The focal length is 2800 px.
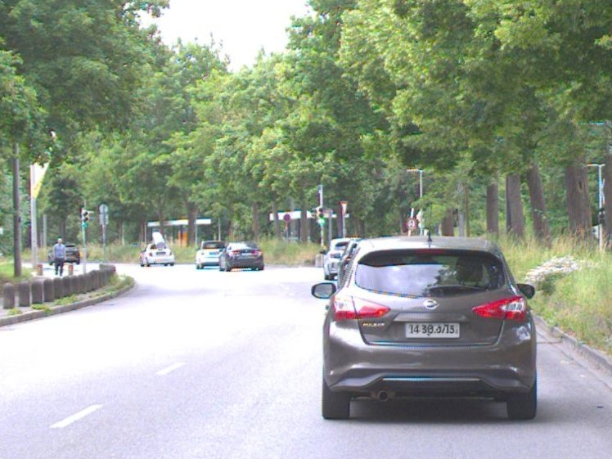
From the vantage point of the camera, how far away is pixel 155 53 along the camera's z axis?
80.3 meters

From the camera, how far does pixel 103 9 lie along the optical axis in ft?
259

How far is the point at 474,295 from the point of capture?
865 inches

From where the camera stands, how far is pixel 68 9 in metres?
79.2

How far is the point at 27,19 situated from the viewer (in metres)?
80.4

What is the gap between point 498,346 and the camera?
21861mm

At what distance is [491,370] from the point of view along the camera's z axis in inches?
859

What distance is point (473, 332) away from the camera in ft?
71.8

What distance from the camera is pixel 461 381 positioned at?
71.4ft
